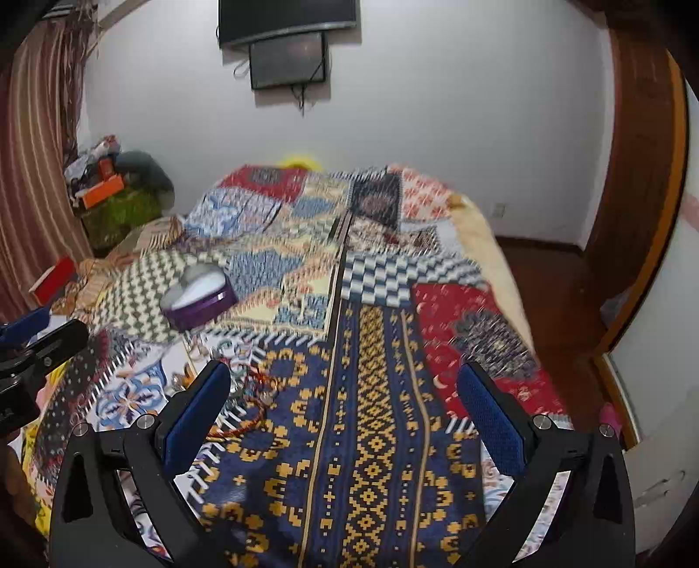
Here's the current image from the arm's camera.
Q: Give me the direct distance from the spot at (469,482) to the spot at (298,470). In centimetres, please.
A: 11.6cm
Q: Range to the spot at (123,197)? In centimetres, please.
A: 116.3cm
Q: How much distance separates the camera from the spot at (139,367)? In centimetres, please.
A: 20.8cm
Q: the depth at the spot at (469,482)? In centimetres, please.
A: 13.4cm
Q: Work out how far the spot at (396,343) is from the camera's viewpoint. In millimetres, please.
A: 263mm
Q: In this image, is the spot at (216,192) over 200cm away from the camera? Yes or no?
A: no
